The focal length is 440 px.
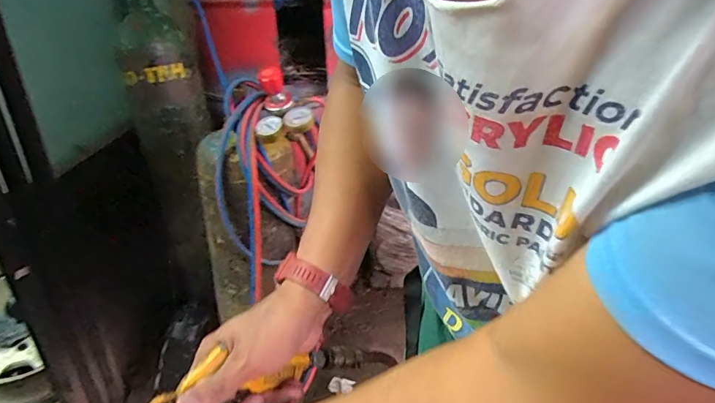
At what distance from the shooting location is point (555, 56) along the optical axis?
0.20 m

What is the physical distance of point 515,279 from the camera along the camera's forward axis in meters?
0.30

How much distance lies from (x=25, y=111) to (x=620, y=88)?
1.25 meters

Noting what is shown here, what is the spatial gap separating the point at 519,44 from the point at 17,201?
3.956 feet

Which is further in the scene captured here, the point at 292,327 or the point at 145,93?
the point at 145,93

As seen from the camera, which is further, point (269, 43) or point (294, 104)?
point (269, 43)

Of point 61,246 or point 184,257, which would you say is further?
point 184,257

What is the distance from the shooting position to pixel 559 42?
0.631 ft

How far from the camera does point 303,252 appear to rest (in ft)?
1.35

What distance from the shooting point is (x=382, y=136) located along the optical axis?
1.045 ft

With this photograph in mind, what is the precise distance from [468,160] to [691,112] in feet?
0.35

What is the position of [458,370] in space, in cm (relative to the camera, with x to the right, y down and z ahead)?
(6.3, 10.6, 28.3)

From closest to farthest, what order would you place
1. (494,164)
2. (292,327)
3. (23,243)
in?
(494,164) < (292,327) < (23,243)

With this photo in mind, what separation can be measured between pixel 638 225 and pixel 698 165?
0.113ft

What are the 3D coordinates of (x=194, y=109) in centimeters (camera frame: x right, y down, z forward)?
(-50.7, -28.6, 135.3)

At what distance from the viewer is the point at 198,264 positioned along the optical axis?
158.9 cm

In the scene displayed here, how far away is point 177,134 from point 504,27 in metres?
1.29

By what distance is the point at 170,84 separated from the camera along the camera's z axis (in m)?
1.28

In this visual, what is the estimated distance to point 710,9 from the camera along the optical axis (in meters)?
0.16

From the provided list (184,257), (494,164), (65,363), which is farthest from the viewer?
(184,257)

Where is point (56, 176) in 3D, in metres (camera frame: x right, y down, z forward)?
(-0.793, -0.066, 1.131)

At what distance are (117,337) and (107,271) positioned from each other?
0.22 metres

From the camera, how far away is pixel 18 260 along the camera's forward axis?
103.0 cm
